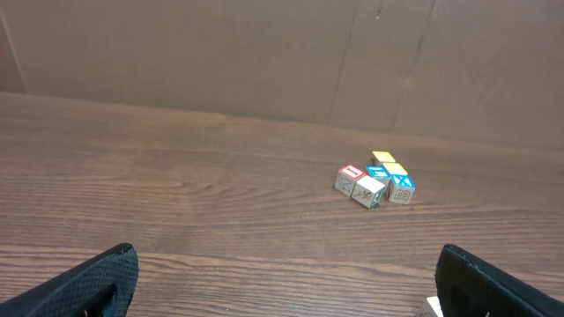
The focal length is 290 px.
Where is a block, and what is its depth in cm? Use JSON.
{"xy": [351, 174], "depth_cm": 40.5}
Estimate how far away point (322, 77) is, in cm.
57.6
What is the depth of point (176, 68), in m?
0.56
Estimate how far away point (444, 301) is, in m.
0.08
